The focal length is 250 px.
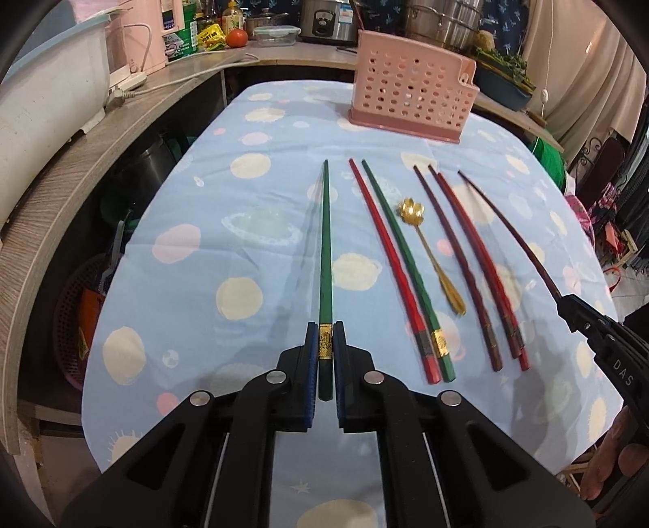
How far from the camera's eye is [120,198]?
15.25 inches

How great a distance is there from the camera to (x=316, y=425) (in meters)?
0.131

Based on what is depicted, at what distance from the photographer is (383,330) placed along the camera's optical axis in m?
0.168

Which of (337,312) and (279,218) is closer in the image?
(337,312)

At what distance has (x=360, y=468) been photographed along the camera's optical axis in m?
0.116

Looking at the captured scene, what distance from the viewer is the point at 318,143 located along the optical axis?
0.932ft

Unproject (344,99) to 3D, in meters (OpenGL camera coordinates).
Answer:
(0.035, 0.296, -0.381)

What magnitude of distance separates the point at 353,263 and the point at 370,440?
13.1 centimetres

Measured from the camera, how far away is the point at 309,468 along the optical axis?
0.115m

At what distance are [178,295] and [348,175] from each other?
0.201 meters

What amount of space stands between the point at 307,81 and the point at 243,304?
0.506m

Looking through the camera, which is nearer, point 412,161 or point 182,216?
point 182,216

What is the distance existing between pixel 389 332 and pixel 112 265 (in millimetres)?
517

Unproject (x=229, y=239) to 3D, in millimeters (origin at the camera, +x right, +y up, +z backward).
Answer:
(-81, 20, -198)

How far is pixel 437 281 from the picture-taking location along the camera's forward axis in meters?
0.192

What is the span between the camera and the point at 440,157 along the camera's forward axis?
29.6 centimetres

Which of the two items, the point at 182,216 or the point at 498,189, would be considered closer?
the point at 182,216

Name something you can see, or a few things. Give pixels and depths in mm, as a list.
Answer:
- green chopstick [325,260]: 165 mm
- gold spoon [430,256]: 206 mm
- blue spotted tablecloth [252,228]: 206 mm
